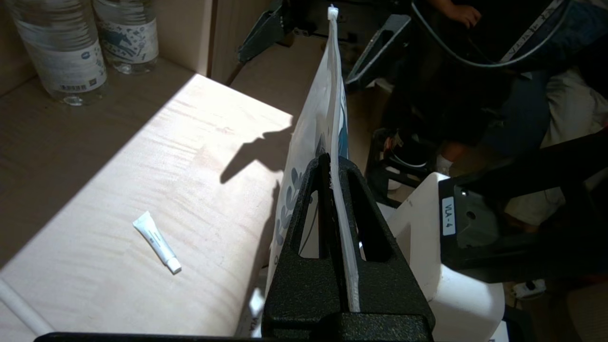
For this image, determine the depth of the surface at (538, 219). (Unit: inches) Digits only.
53.2
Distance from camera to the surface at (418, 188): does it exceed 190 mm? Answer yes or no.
yes
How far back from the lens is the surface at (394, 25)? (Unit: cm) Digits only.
22.9
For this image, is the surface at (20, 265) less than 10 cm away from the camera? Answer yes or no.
no
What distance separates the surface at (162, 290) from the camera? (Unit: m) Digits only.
0.301
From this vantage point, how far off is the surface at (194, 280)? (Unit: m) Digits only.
0.315
